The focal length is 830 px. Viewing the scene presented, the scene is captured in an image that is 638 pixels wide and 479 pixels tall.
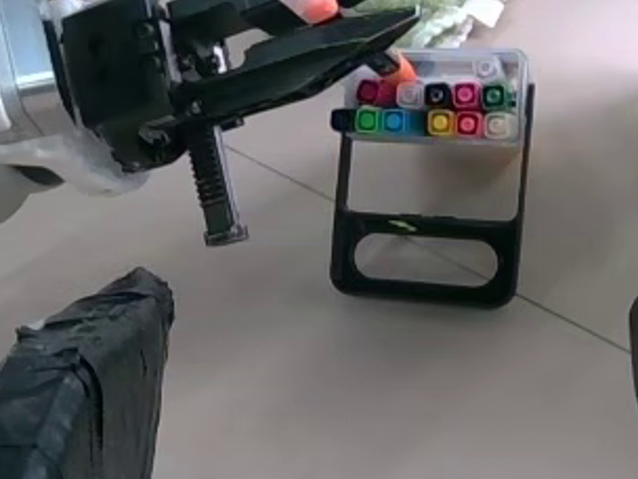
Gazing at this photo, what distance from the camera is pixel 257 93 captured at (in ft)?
0.891

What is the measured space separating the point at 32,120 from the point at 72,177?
31 millimetres

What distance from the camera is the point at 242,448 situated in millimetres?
304

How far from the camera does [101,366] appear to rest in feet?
0.246

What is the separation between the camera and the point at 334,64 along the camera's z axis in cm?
26.9

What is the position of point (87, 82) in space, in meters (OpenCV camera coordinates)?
(-0.074, -0.050, 0.264)

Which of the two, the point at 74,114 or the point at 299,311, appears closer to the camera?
the point at 74,114

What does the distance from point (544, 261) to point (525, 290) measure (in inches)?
0.88

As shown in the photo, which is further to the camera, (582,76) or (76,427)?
(582,76)

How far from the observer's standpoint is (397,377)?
32.7cm

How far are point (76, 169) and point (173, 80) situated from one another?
0.158 feet

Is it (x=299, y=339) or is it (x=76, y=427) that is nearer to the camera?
(x=76, y=427)

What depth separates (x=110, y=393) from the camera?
0.076 metres

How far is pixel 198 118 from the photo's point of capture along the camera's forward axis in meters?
0.276

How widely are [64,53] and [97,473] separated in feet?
0.709

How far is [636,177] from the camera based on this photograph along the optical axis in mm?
416

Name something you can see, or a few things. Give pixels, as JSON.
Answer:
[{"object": "pen holder", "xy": [433, 175]}]

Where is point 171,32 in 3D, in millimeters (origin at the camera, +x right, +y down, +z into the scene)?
(-49, -68, 274)
